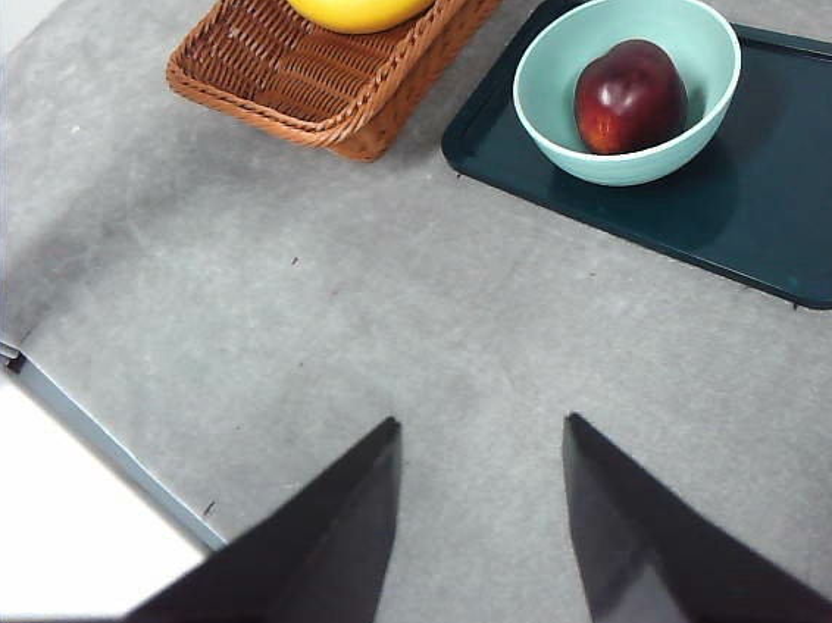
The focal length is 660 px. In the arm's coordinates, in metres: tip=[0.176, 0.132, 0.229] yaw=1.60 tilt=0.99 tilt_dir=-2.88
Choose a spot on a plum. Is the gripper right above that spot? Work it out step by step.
Plum: at (629, 93)
Spot straight below the gripper: (635, 597)
Gap right in the picture ≈ 0.036 m
Gap up in the picture ≈ 0.231 m
Picture right, in the arm's axes = (cos(yaw), sin(yaw)) = (cos(1.60), sin(1.60)) = (-0.029, 1.000)
Picture up, in the arm's axes = (-sin(yaw), cos(yaw)) = (-1.000, -0.029)
Move = gap right × picture right + gap up × picture up = 0.036 × (-0.029, 1.000) + 0.231 × (-1.000, -0.029) = (-0.232, 0.029) m
Target = tip + move = (0.176, 0.132) + (-0.232, 0.029) = (-0.056, 0.161) m
Length of the move = √((-0.232)² + 0.029²) = 0.234 m
Lined up (within 0.02 m)? 0.234 ≥ 0.02, so no
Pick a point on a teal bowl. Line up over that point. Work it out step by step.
Teal bowl: at (688, 149)
Spot straight below the gripper: (635, 597)
Gap right in the picture ≈ 0.060 m
Gap up in the picture ≈ 0.198 m
Picture right, in the arm's axes = (cos(yaw), sin(yaw)) = (cos(1.60), sin(1.60)) = (-0.029, 1.000)
Picture up, in the arm's axes = (-sin(yaw), cos(yaw)) = (-1.000, -0.029)
Move = gap right × picture right + gap up × picture up = 0.060 × (-0.029, 1.000) + 0.198 × (-1.000, -0.029) = (-0.200, 0.054) m
Target = tip + move = (0.176, 0.132) + (-0.200, 0.054) = (-0.024, 0.186) m
Length of the move = √((-0.200)² + 0.054²) = 0.207 m
Lined up already (within 0.02 m)? 0.207 ≥ 0.02, so no
